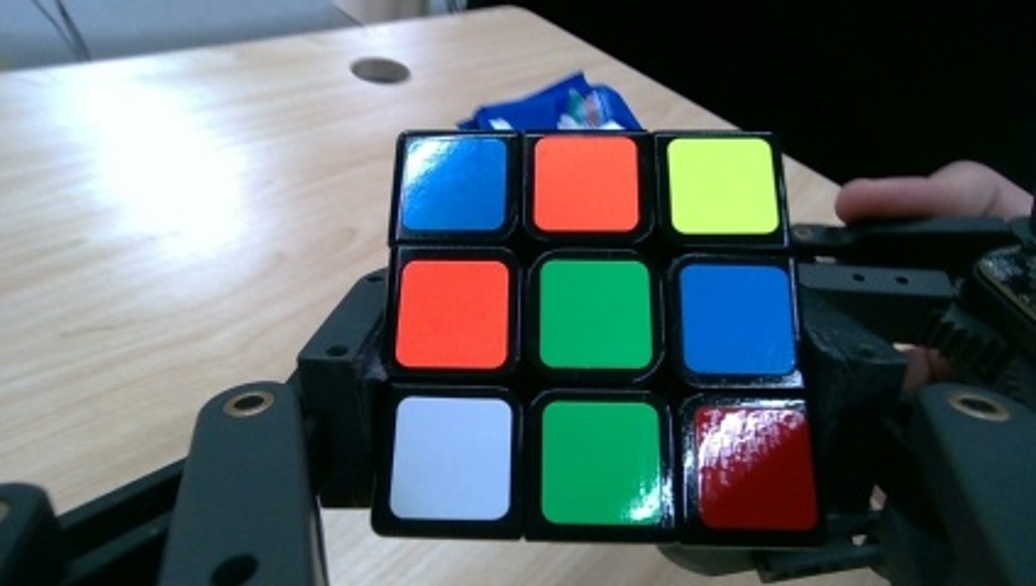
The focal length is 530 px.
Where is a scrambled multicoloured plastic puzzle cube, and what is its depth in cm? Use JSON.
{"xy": [594, 408], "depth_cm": 7.8}
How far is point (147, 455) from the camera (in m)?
0.199
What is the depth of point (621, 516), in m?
0.075
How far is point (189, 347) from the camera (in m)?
0.234
